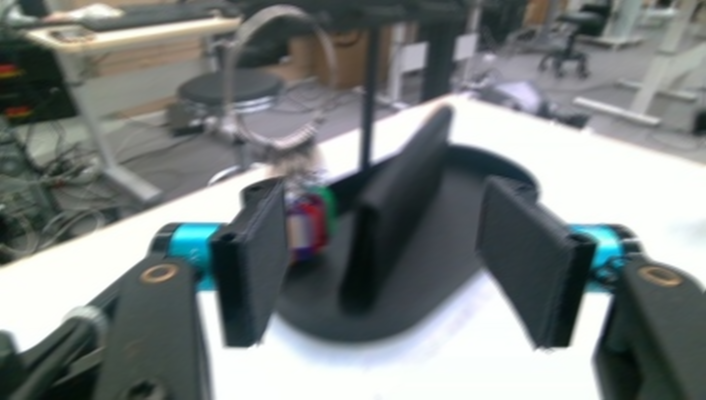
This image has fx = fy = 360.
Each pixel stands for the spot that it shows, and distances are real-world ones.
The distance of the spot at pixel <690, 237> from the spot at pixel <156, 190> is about 1.521 meters.
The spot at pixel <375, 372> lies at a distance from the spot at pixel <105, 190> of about 1.645 meters.
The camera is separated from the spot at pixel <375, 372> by 0.229 meters.
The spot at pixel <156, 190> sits 1.405 meters from the camera.
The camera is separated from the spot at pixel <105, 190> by 1.492 meters.
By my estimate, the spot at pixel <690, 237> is 0.341 meters from the camera.
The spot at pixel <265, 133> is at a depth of 2.012 meters.
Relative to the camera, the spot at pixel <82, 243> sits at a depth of 0.329 meters.
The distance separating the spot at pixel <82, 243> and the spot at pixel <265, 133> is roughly 1.747 meters.
